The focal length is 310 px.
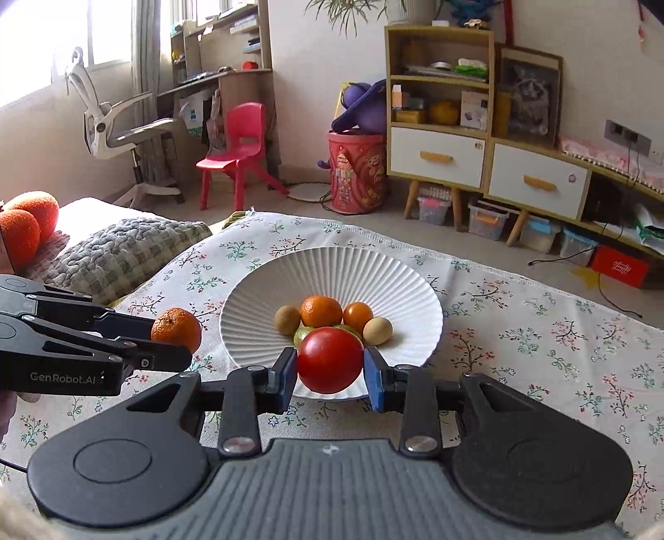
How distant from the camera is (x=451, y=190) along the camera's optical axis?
1085 mm

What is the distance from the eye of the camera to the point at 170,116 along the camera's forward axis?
1664mm

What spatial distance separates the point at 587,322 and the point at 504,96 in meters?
0.959

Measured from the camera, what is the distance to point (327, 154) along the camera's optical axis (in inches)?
60.23

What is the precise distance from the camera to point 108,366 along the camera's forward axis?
0.105 meters

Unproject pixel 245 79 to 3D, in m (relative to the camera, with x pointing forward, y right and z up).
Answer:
(1.388, -0.460, 1.113)

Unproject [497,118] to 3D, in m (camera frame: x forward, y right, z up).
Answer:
(0.885, 0.612, 0.595)

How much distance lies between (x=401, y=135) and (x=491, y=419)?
114.8cm

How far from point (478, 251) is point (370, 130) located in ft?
2.088

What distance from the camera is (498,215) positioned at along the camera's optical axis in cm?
103.1

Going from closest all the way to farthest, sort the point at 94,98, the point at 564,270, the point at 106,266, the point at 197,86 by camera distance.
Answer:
the point at 106,266 < the point at 564,270 < the point at 94,98 < the point at 197,86

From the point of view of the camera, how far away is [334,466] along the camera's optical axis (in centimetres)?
5.0

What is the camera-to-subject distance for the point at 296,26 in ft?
3.845

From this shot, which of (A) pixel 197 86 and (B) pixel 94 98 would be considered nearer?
(B) pixel 94 98

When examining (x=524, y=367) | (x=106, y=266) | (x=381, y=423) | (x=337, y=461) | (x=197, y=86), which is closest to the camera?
(x=337, y=461)

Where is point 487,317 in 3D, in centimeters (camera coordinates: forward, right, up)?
(32.0, 18.1, -4.1)

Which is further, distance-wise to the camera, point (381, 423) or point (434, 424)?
point (381, 423)

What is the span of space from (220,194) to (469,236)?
129.2 centimetres

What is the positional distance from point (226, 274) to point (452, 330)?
292 millimetres

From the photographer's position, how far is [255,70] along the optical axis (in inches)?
52.49

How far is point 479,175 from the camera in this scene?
0.961 m

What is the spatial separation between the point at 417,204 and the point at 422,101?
16.87 inches

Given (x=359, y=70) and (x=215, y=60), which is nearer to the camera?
(x=359, y=70)
